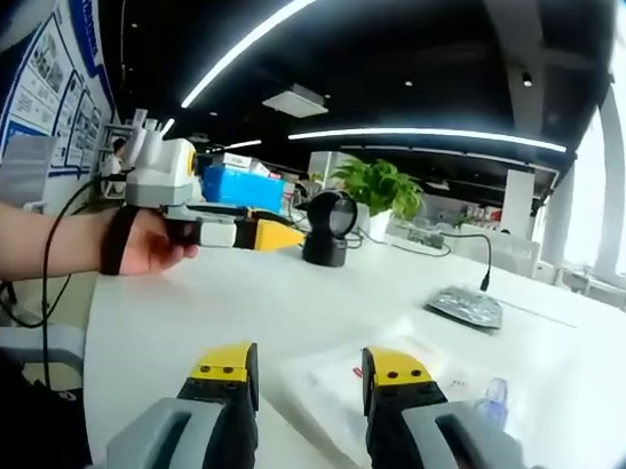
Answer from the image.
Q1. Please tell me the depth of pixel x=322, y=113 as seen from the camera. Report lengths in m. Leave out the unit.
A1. 4.33

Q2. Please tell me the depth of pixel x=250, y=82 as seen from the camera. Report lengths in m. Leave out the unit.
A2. 3.50

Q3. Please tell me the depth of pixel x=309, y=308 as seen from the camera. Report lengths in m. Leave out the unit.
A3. 0.25

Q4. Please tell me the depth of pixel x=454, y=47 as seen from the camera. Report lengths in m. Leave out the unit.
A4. 1.65

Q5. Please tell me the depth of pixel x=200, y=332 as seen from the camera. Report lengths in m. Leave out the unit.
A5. 0.16

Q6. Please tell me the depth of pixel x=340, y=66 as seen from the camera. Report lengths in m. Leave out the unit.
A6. 2.71

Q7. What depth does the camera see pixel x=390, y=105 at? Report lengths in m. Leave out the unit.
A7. 3.42

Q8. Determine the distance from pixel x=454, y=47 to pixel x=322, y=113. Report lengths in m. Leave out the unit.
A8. 3.01

